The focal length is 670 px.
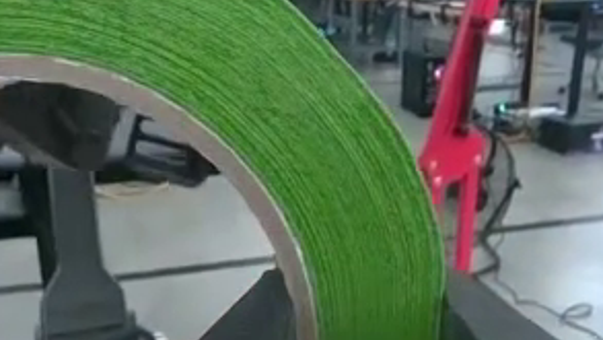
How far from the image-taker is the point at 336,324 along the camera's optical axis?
0.290 feet

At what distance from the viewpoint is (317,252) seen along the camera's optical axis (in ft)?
0.288

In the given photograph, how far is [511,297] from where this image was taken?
2.682m

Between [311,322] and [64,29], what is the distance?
49mm

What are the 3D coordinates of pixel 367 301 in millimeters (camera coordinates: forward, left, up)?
(89, -9, -18)

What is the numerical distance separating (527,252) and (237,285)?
4.403ft

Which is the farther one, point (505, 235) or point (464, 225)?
point (505, 235)

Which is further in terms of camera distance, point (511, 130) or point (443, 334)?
point (511, 130)

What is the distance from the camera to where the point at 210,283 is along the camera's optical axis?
9.355 feet

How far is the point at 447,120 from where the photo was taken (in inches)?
19.54

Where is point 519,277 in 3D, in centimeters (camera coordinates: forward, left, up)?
(285.3, -93.6, -46.1)

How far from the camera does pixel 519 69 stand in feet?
17.687

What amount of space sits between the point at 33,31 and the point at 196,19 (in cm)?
2.1

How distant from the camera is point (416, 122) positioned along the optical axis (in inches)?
208.19

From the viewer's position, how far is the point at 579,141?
14.630 ft

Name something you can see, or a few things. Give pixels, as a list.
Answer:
- green tape roll [54, 180]

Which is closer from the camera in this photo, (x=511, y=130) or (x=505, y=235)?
(x=505, y=235)

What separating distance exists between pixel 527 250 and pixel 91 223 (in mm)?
2814
